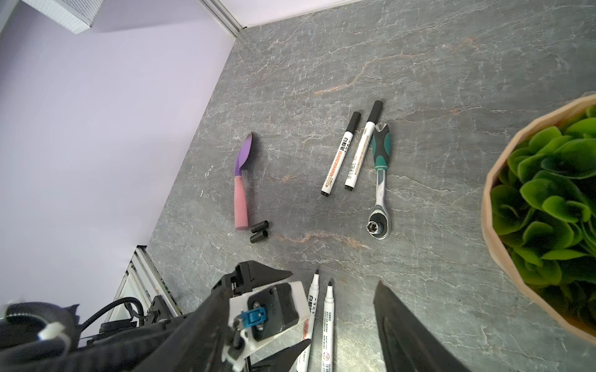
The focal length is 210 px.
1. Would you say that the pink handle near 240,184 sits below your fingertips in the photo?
no
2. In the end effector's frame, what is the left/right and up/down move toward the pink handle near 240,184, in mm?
left: 124 / down: 106
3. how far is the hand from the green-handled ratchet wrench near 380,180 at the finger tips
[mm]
227
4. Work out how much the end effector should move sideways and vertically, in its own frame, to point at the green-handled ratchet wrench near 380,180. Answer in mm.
right: 109 / down: 40
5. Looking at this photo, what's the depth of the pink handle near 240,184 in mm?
423
